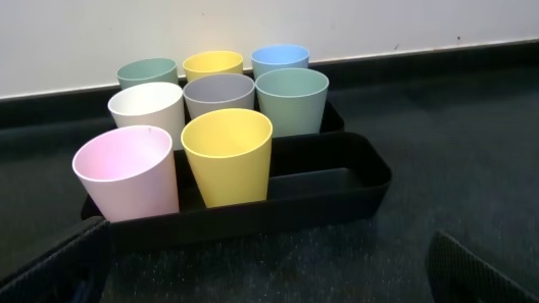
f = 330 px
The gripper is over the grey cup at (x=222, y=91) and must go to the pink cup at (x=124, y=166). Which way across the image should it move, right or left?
left
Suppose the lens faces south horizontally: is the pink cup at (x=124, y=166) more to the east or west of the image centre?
east
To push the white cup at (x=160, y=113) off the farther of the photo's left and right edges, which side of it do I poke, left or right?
left
